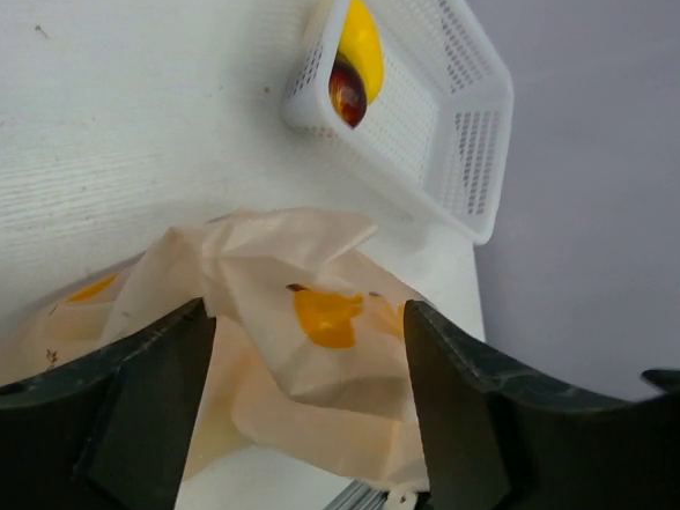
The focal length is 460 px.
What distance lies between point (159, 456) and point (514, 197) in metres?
0.77

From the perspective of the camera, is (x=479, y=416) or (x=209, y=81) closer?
(x=479, y=416)

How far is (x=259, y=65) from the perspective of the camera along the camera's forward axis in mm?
466

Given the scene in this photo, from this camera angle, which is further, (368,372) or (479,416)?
(368,372)

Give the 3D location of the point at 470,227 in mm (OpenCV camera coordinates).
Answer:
(176, -38, 623)

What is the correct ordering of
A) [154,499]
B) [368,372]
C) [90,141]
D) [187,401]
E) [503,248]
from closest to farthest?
[154,499]
[187,401]
[368,372]
[90,141]
[503,248]

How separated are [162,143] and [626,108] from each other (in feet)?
2.03

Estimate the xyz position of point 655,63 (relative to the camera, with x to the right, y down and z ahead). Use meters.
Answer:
(0.416, -0.254, 0.611)

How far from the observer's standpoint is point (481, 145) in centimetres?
66.3

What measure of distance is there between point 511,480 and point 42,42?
401 millimetres

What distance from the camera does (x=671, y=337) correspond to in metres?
0.69

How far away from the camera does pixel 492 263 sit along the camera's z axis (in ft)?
2.76

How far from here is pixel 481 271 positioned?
0.86m

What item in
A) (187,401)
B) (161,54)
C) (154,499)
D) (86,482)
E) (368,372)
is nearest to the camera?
(86,482)

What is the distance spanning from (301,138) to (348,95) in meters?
0.08

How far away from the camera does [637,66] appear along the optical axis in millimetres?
624

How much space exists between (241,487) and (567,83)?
69.4 centimetres

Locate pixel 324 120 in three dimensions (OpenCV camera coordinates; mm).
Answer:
(-14, -118, 400)

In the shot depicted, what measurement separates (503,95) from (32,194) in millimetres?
602

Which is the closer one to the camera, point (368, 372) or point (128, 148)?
point (368, 372)

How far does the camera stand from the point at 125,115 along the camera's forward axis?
367 mm

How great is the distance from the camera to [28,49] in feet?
1.04

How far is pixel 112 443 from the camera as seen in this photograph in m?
0.08
